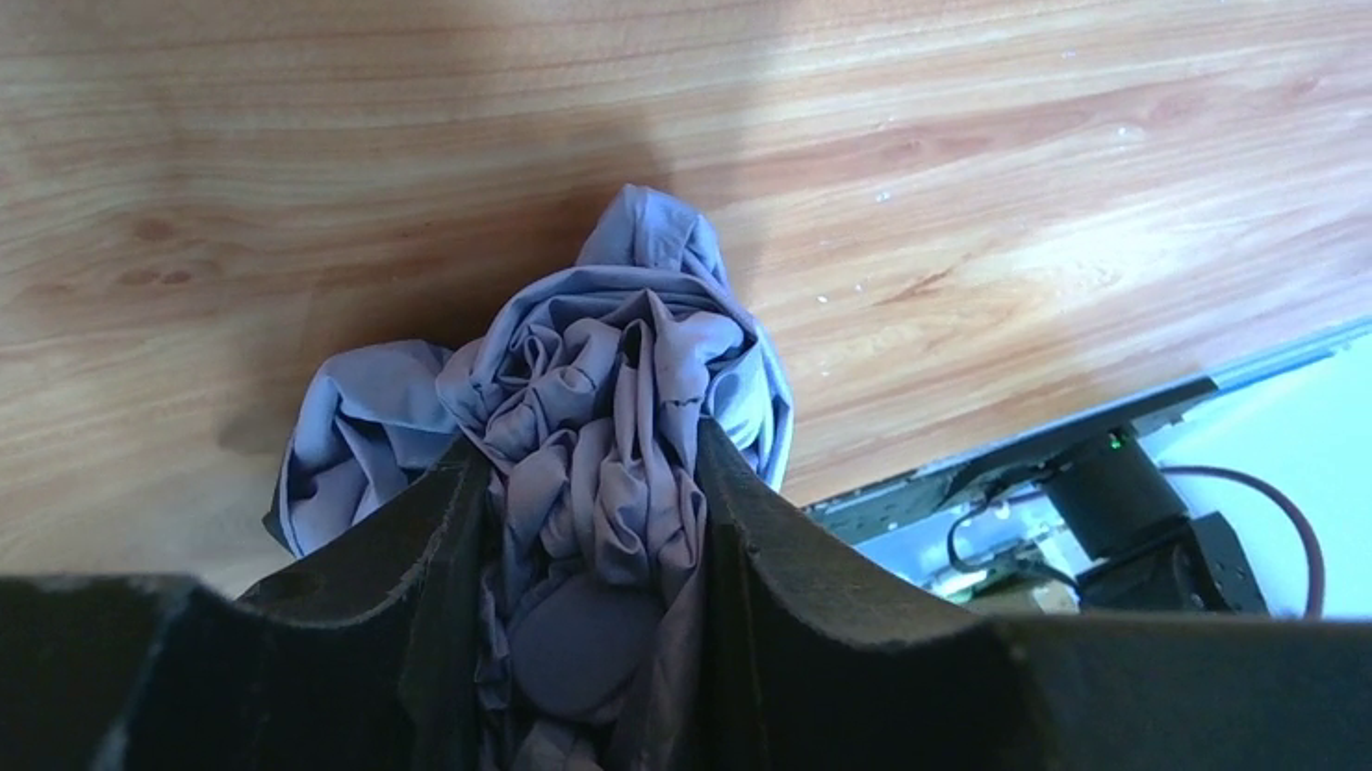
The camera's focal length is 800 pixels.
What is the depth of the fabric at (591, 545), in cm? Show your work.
Actual size ≈ 6.2 cm
Edge pixels: (473, 341), (688, 711)
Size in the image = √((688 − 473)² + (711 − 341)²) = 428 px
Depth = focal length × actual size ÷ size in the image = 800 × 6.2 ÷ 428 = 11.6 cm
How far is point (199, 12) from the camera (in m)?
0.091
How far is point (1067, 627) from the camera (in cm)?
3.4
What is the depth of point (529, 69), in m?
0.115
